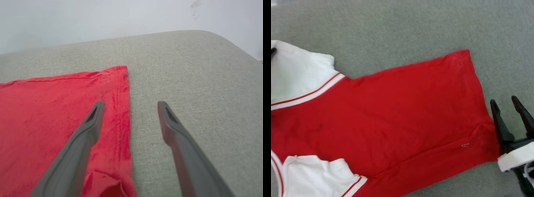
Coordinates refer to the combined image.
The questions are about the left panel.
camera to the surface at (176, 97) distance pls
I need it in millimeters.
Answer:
195 mm
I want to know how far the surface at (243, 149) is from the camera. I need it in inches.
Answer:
5.7 in
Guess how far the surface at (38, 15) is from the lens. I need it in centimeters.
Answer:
47.4 cm
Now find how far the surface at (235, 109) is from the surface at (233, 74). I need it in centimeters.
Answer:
8.3 cm
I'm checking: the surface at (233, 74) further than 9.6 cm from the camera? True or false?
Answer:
true
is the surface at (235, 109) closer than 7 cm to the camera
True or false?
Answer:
false
